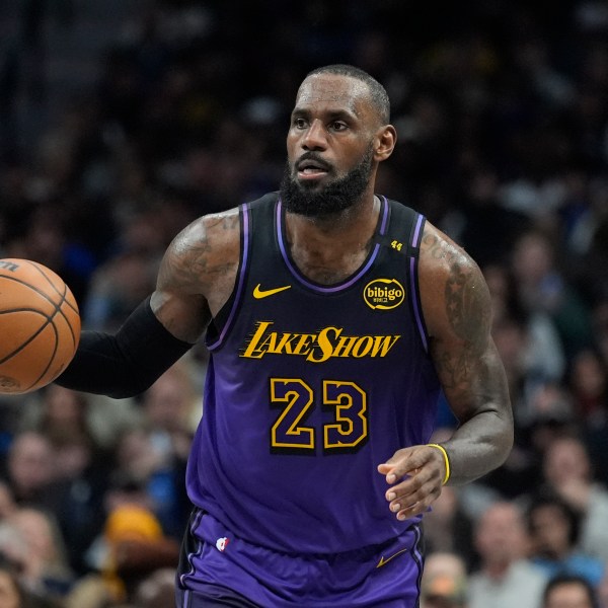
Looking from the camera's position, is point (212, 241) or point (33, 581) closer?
point (212, 241)

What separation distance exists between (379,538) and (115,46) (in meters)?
19.8

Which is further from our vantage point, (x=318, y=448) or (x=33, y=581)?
(x=33, y=581)

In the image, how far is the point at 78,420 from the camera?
18.4m

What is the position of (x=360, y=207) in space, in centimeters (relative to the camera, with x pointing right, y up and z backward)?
(19, 33, -966)

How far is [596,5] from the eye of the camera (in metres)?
27.0

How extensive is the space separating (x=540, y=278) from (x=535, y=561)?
17.6 ft

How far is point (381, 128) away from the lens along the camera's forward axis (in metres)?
9.77

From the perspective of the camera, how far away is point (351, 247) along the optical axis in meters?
9.70

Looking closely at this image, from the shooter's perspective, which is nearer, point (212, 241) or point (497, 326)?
point (212, 241)

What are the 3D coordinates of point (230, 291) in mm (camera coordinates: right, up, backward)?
(-248, 43, -9539)

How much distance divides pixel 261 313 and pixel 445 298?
62 centimetres

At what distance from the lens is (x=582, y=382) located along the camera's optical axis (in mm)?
19484

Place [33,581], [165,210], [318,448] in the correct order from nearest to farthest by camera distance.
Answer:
[318,448] → [33,581] → [165,210]

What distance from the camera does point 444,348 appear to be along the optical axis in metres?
9.62

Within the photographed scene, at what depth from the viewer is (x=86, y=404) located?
18719 millimetres

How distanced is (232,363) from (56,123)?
1952cm

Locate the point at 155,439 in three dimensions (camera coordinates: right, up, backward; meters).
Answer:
(-0.94, -0.86, -17.97)

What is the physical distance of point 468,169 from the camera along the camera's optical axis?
23828mm

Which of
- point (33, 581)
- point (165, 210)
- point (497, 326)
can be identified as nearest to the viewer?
point (33, 581)

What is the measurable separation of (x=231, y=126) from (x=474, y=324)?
16.3 meters

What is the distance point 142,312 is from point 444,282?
113 centimetres

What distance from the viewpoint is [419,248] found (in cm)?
966
